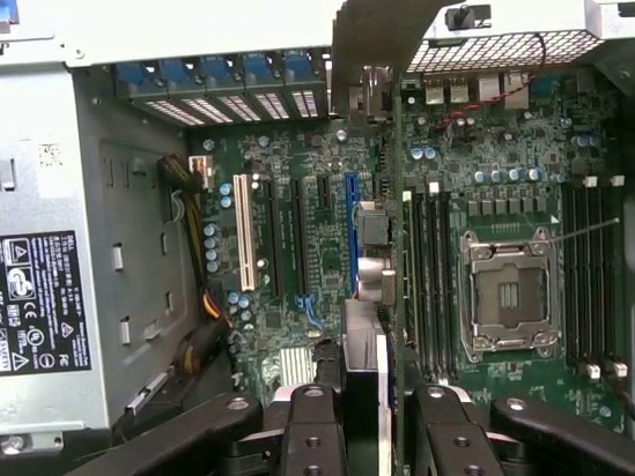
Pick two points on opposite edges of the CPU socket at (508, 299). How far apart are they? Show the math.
True size ≈ 8.3 cm
Opposite edges: (505, 243), (511, 350)
Apparent size = √((511 - 505)² + (350 - 243)²) = 107 px
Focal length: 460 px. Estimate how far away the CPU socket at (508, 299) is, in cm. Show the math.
Distance from the camera = focal length · true size / apparent size = 460 · 8.3 / 107 = 35.7 cm
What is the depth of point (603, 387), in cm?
35.5
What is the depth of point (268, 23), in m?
0.192
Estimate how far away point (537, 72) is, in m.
0.313
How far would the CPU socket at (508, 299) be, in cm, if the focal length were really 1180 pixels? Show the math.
Distance from the camera = focal length · true size / apparent size = 1180 · 8.3 / 107 = 91.5 cm
